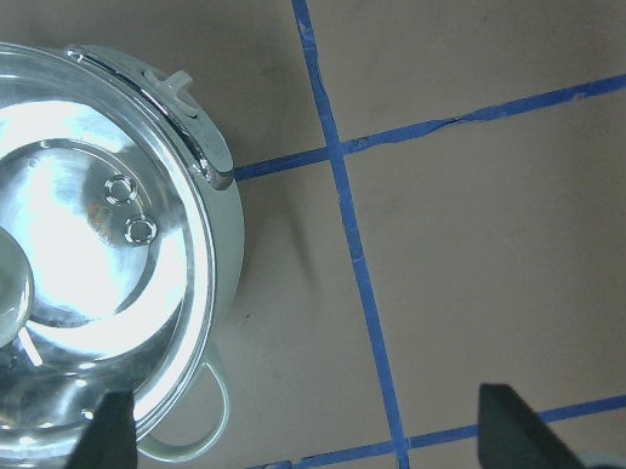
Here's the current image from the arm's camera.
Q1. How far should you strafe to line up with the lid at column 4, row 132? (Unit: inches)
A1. Left by 7.1 in

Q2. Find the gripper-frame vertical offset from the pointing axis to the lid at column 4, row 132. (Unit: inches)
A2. Up by 3.0 in

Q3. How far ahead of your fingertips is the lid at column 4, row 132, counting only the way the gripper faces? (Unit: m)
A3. 0.218 m

